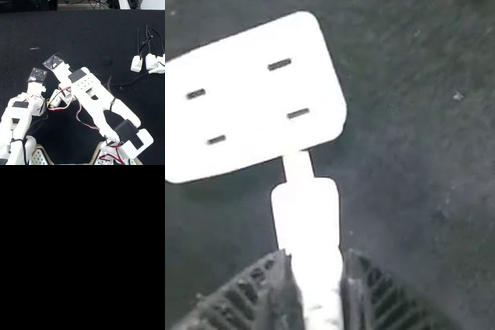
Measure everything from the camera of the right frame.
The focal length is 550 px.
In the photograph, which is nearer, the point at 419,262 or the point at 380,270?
the point at 380,270

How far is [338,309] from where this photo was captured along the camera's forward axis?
4.98 inches

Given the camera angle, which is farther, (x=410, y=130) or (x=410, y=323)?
(x=410, y=130)

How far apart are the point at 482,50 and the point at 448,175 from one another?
0.116 ft

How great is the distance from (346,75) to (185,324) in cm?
7.8

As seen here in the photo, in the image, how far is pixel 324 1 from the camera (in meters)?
0.144

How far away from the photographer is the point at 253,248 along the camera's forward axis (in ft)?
0.545

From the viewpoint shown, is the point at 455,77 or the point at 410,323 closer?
the point at 410,323

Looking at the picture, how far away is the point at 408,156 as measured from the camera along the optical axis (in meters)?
0.155

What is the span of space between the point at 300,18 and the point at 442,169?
2.24 inches

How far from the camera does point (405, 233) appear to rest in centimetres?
16.2

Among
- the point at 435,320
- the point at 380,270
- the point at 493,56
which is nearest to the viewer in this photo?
the point at 435,320

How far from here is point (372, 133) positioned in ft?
0.503

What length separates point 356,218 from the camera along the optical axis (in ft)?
0.529

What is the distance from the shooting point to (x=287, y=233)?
0.439ft

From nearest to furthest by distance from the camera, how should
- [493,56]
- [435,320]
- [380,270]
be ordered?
[435,320] → [380,270] → [493,56]

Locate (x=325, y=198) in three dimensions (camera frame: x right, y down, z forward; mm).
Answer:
(-1, 8, 133)

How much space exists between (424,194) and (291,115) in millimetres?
47

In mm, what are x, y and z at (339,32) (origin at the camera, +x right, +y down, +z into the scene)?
(3, -35, 146)

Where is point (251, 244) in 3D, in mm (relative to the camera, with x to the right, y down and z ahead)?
(-24, 24, 166)

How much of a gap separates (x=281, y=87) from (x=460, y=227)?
6.7 centimetres

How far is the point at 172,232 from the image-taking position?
0.545 feet

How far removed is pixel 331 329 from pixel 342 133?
56 millimetres
